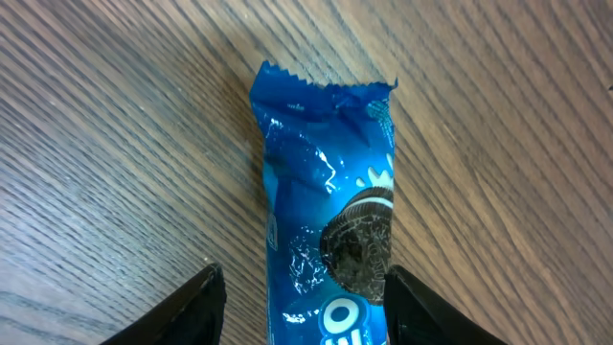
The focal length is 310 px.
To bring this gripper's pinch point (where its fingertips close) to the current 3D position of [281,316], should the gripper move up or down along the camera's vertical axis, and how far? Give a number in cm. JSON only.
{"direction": "down", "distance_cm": 1.7}

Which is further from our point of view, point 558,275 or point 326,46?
point 558,275

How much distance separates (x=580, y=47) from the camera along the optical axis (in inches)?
6.00

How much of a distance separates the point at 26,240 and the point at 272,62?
0.379ft

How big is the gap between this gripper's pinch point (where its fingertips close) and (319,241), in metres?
0.015

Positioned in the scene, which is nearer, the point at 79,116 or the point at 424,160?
the point at 79,116

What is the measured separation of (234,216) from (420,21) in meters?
0.114

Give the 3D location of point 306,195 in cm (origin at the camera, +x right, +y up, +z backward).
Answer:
(0.1, -0.8, -9.8)

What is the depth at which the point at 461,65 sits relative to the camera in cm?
14.0

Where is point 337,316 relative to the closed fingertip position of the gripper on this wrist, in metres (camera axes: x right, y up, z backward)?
(0.012, -0.016, -0.014)

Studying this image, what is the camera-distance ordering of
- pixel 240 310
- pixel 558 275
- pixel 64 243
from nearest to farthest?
pixel 64 243 < pixel 240 310 < pixel 558 275

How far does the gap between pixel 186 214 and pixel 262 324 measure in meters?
0.065

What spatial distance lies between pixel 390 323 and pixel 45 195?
5.10 inches

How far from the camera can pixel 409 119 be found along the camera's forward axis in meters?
0.140

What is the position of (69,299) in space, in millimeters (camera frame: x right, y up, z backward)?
(-95, -52, -125)

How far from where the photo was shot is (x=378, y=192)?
0.102 m

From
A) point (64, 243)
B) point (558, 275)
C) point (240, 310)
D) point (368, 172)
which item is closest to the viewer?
point (368, 172)

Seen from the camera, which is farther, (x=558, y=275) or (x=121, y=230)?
(x=558, y=275)

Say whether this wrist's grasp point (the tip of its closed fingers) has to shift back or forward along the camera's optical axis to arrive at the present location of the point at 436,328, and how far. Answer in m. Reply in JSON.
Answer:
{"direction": "back", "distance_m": 0.032}

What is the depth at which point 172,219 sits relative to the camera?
0.127 m

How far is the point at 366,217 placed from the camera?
0.334 feet

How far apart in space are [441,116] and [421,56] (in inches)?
1.14

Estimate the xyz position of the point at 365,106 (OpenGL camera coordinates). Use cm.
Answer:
(2.1, 2.1, -10.4)

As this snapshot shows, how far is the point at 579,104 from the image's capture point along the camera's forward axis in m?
0.160

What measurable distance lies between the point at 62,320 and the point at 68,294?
1.2cm

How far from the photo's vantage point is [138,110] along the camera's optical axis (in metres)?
0.115

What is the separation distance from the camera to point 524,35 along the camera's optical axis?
144 millimetres
